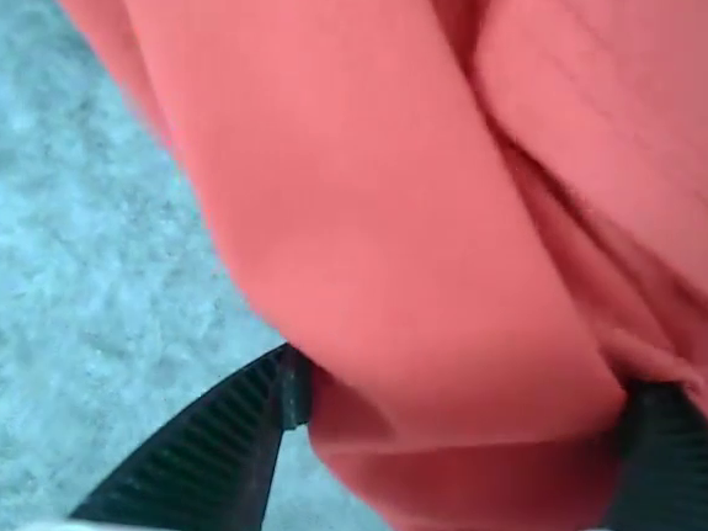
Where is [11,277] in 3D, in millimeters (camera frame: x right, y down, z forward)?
(-81, 3, 132)

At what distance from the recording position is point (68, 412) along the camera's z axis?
0.496 feet

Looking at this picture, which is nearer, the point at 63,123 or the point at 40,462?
the point at 63,123

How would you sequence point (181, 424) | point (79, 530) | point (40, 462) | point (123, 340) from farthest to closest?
point (40, 462), point (123, 340), point (181, 424), point (79, 530)

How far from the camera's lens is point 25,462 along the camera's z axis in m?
0.162

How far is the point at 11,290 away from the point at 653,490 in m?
0.139

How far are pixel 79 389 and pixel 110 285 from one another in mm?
36

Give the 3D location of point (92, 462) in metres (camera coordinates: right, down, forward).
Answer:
(-0.075, 0.057, 0.160)

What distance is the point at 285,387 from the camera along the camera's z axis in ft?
0.382

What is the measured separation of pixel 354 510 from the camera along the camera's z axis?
16.3 centimetres

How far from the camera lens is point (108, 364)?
0.142 m

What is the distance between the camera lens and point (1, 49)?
0.107 metres

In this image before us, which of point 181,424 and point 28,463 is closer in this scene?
point 181,424

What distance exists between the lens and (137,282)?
0.427 feet

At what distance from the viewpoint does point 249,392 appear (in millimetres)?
108

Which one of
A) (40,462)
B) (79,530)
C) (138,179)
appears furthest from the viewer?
(40,462)

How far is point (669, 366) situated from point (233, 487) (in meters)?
0.084

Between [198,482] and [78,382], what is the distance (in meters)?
0.076

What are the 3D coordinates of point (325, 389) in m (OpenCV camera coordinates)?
(-0.006, 0.028, 0.124)

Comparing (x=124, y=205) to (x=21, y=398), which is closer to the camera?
(x=124, y=205)

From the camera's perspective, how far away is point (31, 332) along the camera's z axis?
139 mm

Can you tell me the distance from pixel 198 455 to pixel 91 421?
0.077m

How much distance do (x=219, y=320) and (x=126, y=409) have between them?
1.64 inches
